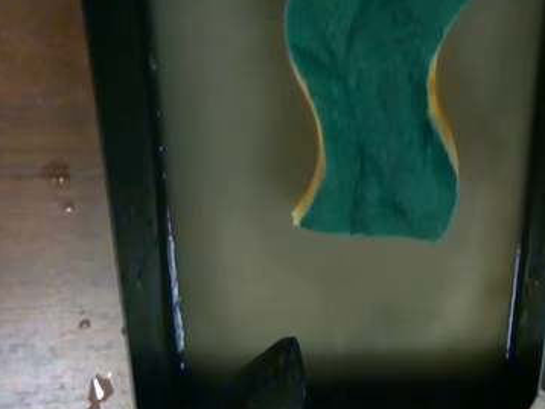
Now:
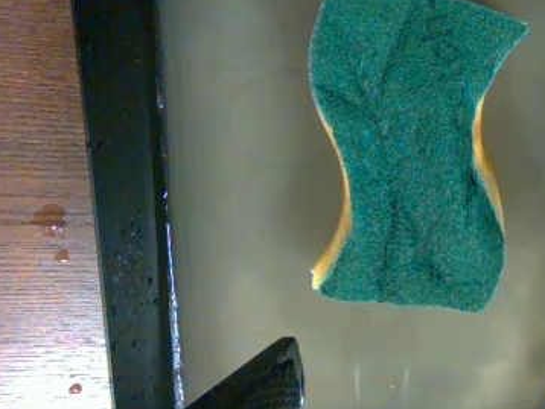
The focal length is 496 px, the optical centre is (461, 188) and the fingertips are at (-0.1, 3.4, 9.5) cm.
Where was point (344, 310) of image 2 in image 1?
[323, 247]
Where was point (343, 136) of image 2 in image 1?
[315, 91]
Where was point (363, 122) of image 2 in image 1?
[332, 79]
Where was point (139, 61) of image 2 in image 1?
[133, 29]
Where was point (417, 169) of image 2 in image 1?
[380, 119]
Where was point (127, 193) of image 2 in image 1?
[130, 147]
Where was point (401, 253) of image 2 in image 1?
[369, 192]
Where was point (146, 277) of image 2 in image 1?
[147, 221]
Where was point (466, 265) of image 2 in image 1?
[425, 201]
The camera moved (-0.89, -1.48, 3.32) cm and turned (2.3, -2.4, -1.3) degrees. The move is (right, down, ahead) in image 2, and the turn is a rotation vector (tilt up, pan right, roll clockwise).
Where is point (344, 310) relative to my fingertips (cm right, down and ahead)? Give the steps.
In image 1: (323, 247)
Lens distortion: small
With the camera's turn undone = (323, 247) rotated by (-2.3, 2.4, 1.3) degrees = (343, 264)
Shift in y = 264 - 310 = -46 px
Pixels from centre = 264 - 188 = 76 px
Depth = (focal length · move down - pixels from centre · move ahead) / shift = (496 · (-1.48) - 76 · 3.32) / (-46) = (-734.08 - 252.32) / (-46) = -986.4 / (-46) = 21.4 cm
Right of the camera = (x - centre x) · depth / focal length = (344 - 461) · 21.4 / 496 = -5.0 cm
Down from the camera = (y - centre y) · depth / focal length = (310 - 188) · 21.4 / 496 = 5.3 cm
Offset = (right, down, depth) - fingertips = (-5.0, 5.3, 21.4) - (-0.1, 3.4, 9.5) = (-4.9, 1.9, 11.9) cm
Between the fingers? no
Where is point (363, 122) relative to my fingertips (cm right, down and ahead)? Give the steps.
In image 1: (332, 79)
Lens distortion: small
With the camera's turn undone = (332, 79) rotated by (-2.3, 2.4, 1.3) degrees = (357, 98)
Shift in y = 98 - 122 = -24 px
Pixels from centre = 98 - 188 = -90 px
Depth = (focal length · move down - pixels from centre · move ahead) / shift = (496 · (-1.48) - (-90) · 3.32) / (-24) = (-734.08 - (-298.8)) / (-24) = -435.28 / (-24) = 18.1 cm
Right of the camera = (x - centre x) · depth / focal length = (363 - 461) · 18.1 / 496 = -3.6 cm
Down from the camera = (y - centre y) · depth / focal length = (122 - 188) · 18.1 / 496 = -2.4 cm
Offset = (right, down, depth) - fingertips = (-3.6, -2.4, 18.1) - (-0.1, 3.4, 9.5) = (-3.5, -5.8, 8.6) cm
Between the fingers? no
